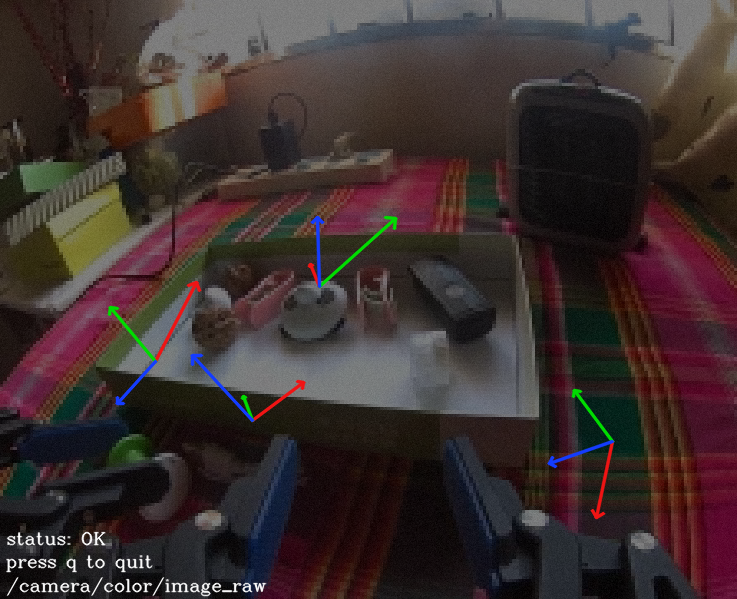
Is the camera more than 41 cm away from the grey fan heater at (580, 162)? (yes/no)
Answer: no
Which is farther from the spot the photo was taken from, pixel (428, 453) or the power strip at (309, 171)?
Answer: the power strip at (309, 171)
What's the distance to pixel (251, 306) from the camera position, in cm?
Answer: 25.5 cm
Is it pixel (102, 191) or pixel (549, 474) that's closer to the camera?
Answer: pixel (549, 474)
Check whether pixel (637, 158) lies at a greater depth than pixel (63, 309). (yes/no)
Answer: no
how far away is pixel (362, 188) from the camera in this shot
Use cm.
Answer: 45.2 cm
